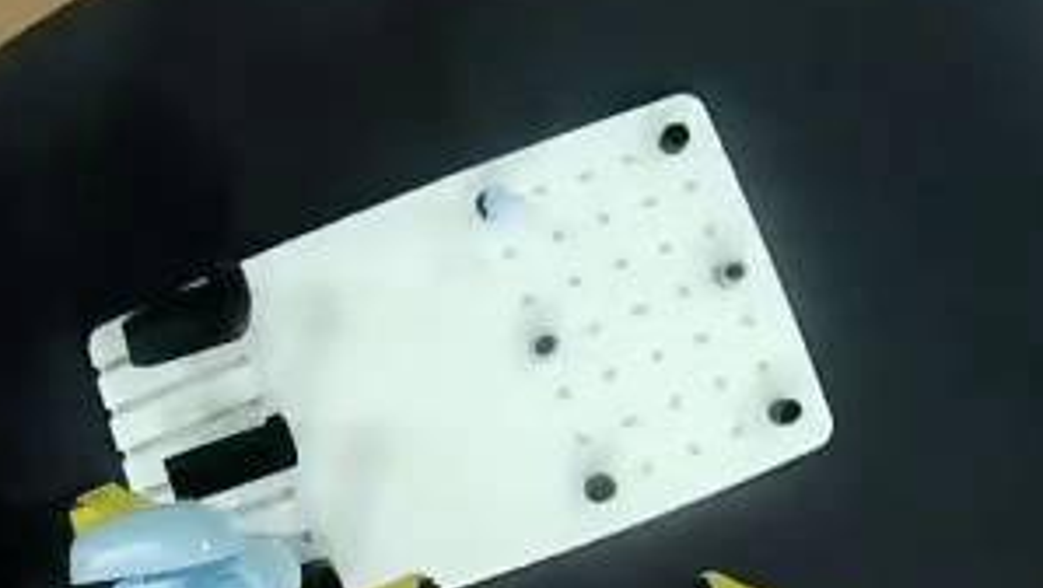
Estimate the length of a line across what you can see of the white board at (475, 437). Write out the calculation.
True size ≈ 15.7 cm
Edges: (387, 204), (523, 564)
Size in the image = √((523 - 387)² + (564 - 204)²) = 385 px
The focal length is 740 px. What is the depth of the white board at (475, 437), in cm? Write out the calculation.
Distance from the camera = focal length × true size / size in the image = 740 × 15.7 / 385 = 30.2 cm
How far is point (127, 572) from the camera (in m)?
0.14
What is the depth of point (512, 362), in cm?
29.2
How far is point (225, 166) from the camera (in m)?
0.30
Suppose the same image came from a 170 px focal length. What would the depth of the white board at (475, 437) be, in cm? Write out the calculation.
Distance from the camera = focal length × true size / size in the image = 170 × 15.7 / 385 = 6.9 cm
